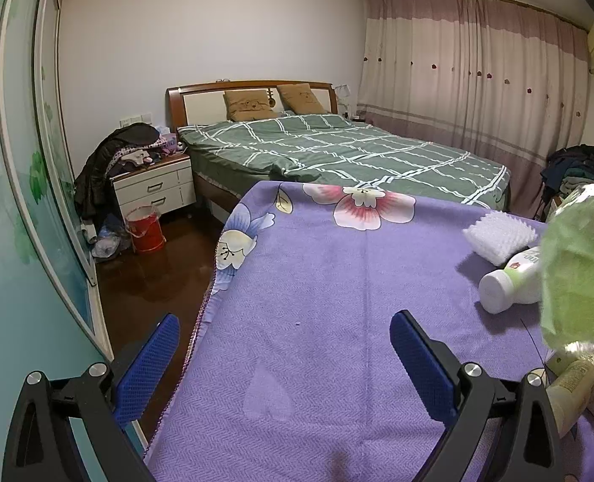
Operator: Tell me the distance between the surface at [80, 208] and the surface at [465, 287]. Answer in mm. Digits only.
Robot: 1949
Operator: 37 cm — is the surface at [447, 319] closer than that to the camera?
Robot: Yes.
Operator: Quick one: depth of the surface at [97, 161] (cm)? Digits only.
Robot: 127.5
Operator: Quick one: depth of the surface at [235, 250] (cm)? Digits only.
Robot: 32.1
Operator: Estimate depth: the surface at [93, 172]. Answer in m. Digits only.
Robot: 1.284
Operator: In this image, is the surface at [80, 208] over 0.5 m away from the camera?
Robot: Yes.
